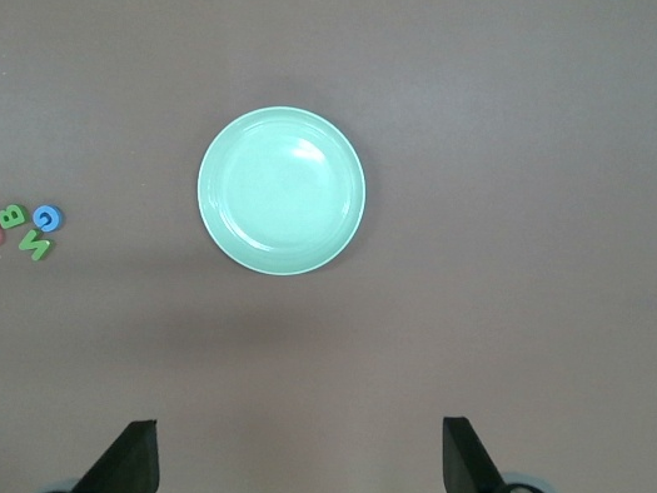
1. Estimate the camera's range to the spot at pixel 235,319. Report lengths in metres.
~0.627 m
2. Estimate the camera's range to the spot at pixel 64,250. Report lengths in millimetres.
~616 mm
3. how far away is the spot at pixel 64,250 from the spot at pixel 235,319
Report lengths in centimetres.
~23.5 cm
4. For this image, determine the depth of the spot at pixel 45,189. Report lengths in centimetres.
~60.4 cm
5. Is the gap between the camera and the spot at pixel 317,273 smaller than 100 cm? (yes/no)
yes
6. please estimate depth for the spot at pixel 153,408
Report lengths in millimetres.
~647 mm
